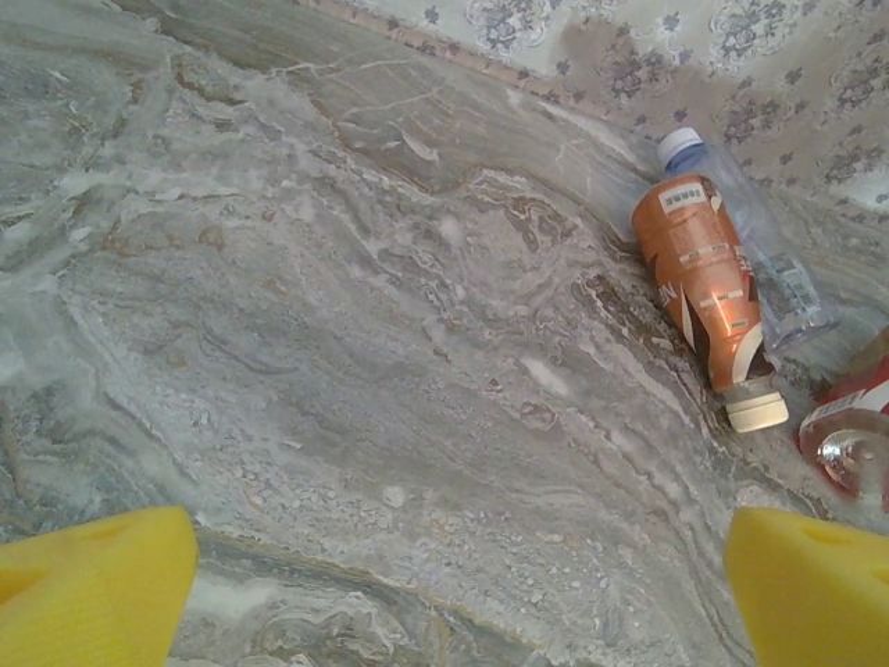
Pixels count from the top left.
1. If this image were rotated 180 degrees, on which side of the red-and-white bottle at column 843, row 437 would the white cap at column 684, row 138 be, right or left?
Right.
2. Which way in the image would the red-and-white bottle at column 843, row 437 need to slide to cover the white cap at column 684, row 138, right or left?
Left.
